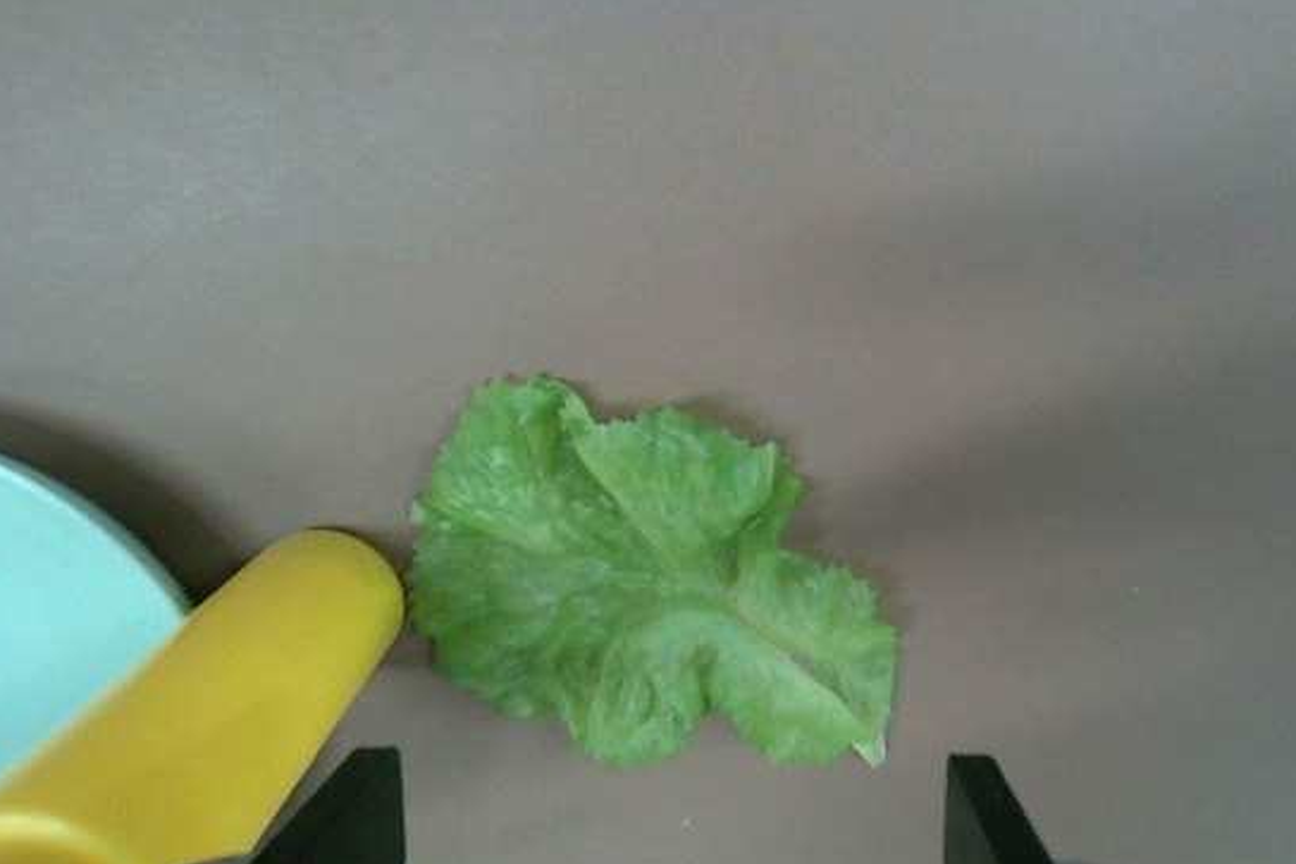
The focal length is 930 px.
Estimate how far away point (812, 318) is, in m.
0.27
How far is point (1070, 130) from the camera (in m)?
0.26
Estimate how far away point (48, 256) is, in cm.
25.7
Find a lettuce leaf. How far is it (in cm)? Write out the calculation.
Location: (607, 583)
Endpoints: (421, 533), (896, 648)
Size in pixels = sqrt((896 - 421)^2 + (648 - 533)^2) = 489 px
Actual size: about 15.2 cm
Depth = focal length * actual size / size in pixels = 930 * 15.2 / 489 = 28.9 cm
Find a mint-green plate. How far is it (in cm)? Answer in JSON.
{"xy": [72, 600], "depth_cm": 27.9}
